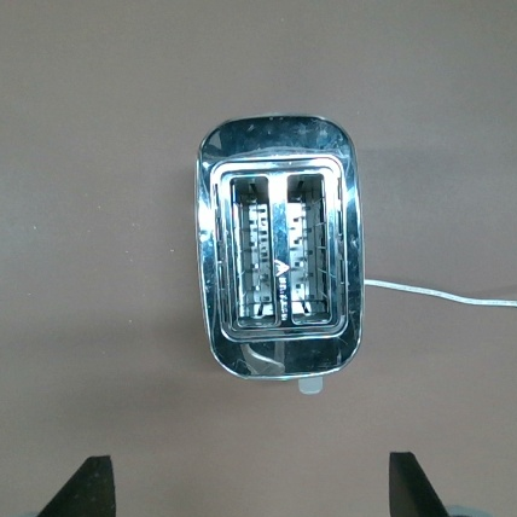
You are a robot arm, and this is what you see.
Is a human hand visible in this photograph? No, there is none.
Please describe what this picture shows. The picture shows, from above, a shiny metallic two-slot toaster with a pale cord resting on a plain brownish-grey surface, with two dark gripper fingers at the bottom edge.
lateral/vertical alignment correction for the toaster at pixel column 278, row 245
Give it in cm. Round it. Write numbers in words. right by one centimetre and up by seven centimetres
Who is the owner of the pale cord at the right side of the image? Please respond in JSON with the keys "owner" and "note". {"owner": null, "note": "The owner cannot be determined from the photograph."}
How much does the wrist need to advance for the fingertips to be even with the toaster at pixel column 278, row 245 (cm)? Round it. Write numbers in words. twenty-eight centimetres
